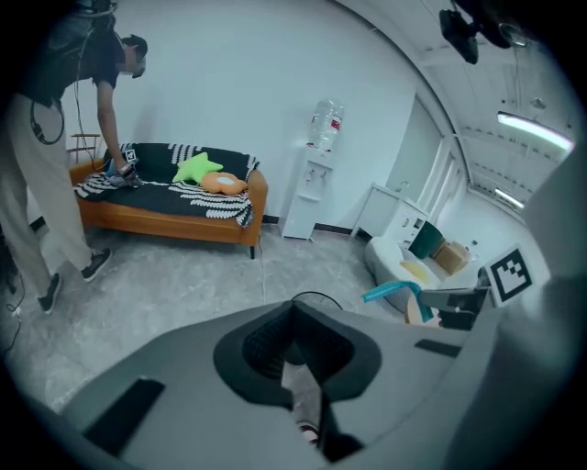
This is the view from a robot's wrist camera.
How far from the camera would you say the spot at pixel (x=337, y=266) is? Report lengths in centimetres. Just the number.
117
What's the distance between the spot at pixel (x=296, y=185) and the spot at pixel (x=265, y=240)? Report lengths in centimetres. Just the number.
54
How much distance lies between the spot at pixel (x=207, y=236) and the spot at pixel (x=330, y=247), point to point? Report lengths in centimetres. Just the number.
115
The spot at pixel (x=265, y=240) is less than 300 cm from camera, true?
yes
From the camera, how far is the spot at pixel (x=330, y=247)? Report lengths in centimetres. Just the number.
144
